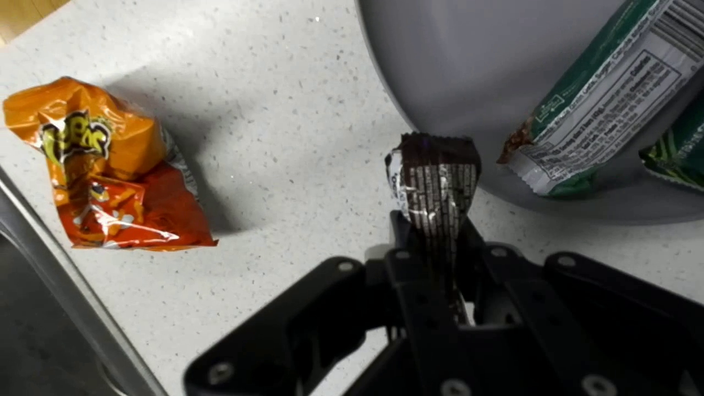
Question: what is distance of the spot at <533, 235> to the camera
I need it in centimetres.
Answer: roughly 23.7 centimetres

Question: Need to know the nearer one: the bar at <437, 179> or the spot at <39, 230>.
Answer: the bar at <437, 179>

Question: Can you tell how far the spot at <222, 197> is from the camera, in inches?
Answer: roughly 10.6 inches

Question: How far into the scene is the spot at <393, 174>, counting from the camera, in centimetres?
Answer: roughly 15.8 centimetres

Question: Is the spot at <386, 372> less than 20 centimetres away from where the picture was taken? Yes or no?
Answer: yes

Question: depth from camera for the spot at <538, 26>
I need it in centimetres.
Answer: roughly 19.1 centimetres

